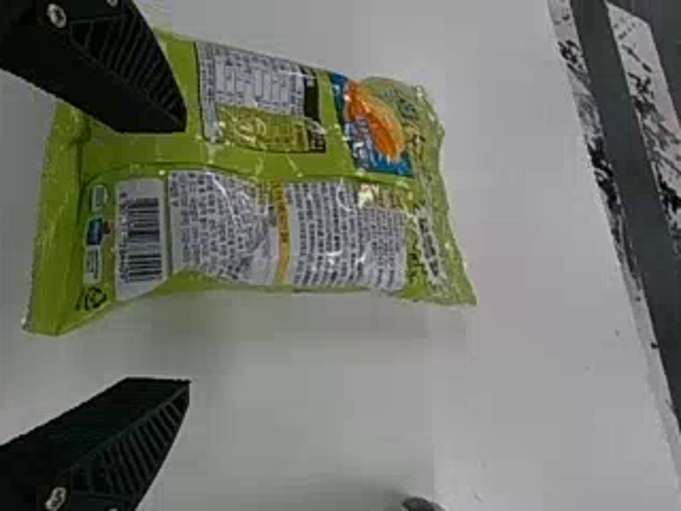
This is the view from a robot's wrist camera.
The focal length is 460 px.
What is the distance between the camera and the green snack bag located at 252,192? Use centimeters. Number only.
22.0
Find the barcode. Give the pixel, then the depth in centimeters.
139,235, 19.9 centimetres
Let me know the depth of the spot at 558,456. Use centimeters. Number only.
32.9
